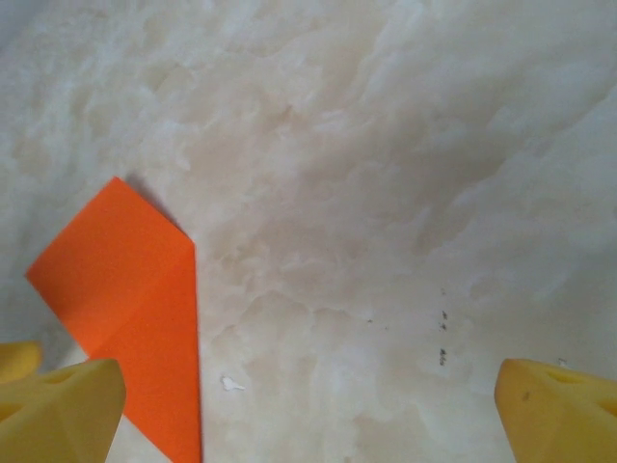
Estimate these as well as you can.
* **Up or down in image to aim the fingers at the tiny white scrap @ <229, 385>:** down
* **the tiny white scrap @ <229, 385> left or right of hand:** left
* **the tiny white scrap @ <229, 385> depth along approach from the fingertips:** 7.9 cm
* **fingertips to the orange paper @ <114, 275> along approach axis:** 14.3 cm
* **lateral correction for the orange paper:** left
